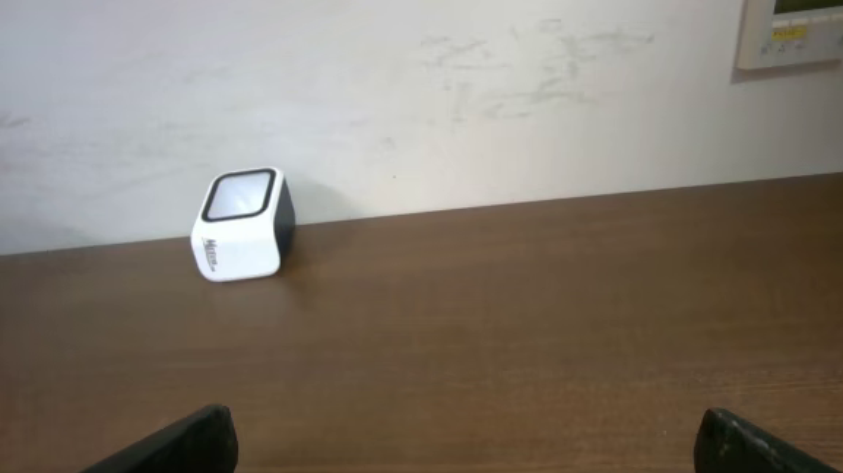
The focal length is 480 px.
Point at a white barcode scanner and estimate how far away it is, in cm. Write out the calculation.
Pixel: (244, 224)
Edges: (193, 231), (294, 218)
Apparent size = √((294 − 193)² + (231 − 218)²) = 102 px
Real size ≈ 11.1 cm
Depth = focal length × real size / apparent size = 480 × 11.1 / 102 = 52.2 cm
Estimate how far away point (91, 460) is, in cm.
31.9
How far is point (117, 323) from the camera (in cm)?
46.9
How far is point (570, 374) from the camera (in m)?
0.341
